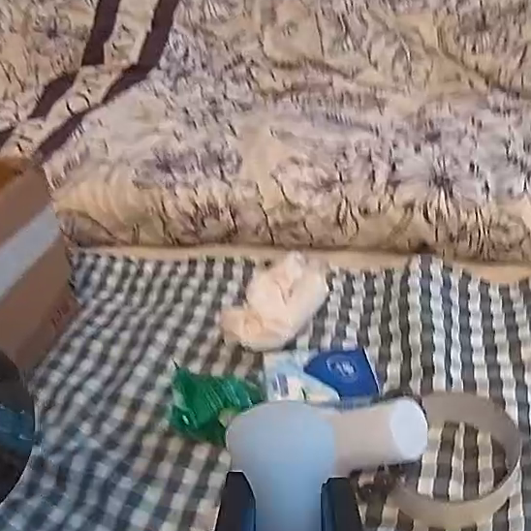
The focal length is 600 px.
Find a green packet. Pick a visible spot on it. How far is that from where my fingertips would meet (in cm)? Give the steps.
Where the fingertips would meet: pixel (291, 503), depth ≈ 12.9 cm
Green packet: pixel (203, 402), depth ≈ 36.8 cm
Forward = object depth − fingertip depth = 36.8 − 12.9 = 23.9 cm
Right of the fingertips ≈ -5.2 cm
Down from the fingertips ≈ 0.4 cm
Straight-line distance = √(forward² + right² + down²) = √(23.9² + (-5.2)² + 0.4²) = 24.5 cm
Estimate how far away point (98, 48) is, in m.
0.771
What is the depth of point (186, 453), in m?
0.371
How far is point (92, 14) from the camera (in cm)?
76.8
